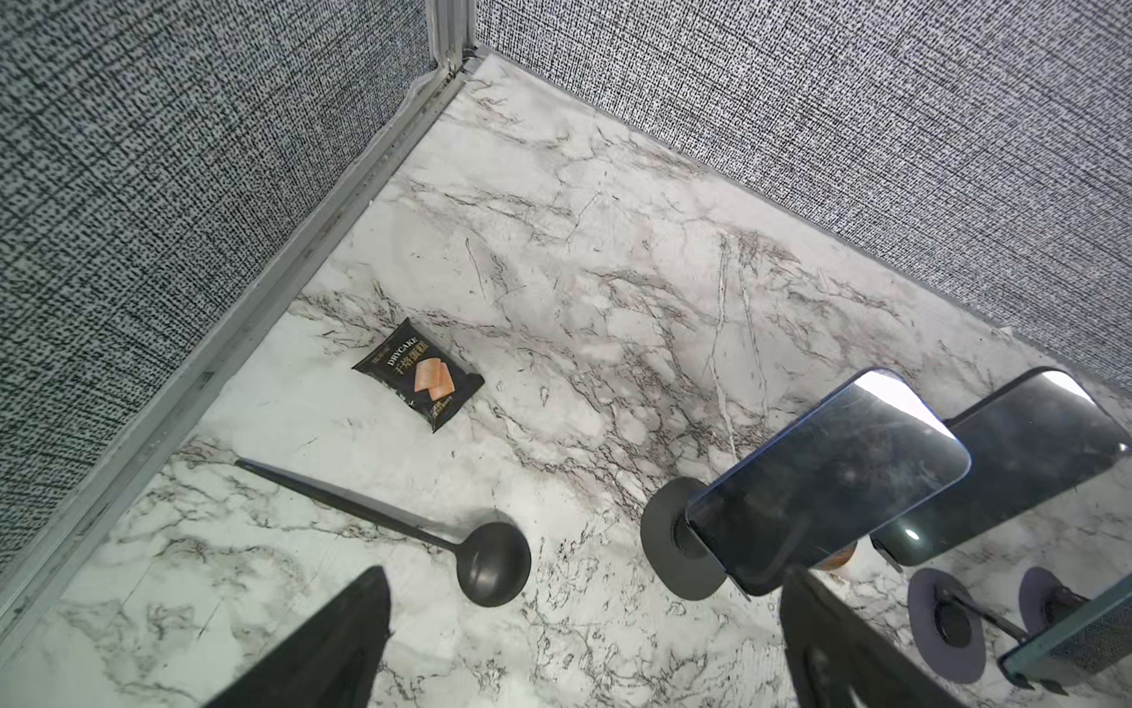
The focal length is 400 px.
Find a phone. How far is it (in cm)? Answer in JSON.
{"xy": [866, 455], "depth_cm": 21.7}
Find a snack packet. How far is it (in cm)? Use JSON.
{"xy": [407, 362], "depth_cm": 28.7}
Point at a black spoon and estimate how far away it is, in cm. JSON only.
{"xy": [493, 554], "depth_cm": 25.9}
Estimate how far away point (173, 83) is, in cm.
23.9
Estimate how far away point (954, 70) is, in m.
0.372
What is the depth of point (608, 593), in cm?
28.6
